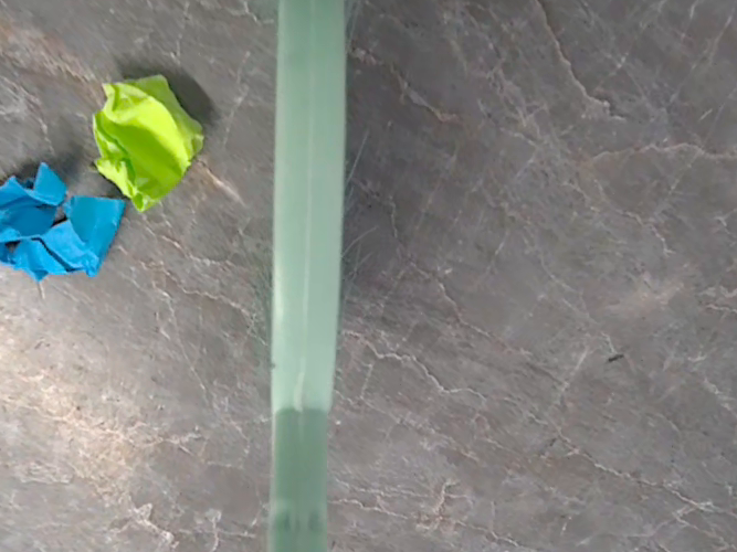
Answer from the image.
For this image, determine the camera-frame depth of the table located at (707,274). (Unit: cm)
27.0 centimetres, roughly.
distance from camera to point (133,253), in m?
Point (133,253) sits about 0.229 metres away.
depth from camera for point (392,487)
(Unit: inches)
Roughly 10.8 inches from the viewpoint.
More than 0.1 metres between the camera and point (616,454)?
yes
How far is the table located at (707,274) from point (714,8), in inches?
approx 3.2 inches
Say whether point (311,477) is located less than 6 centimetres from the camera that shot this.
no
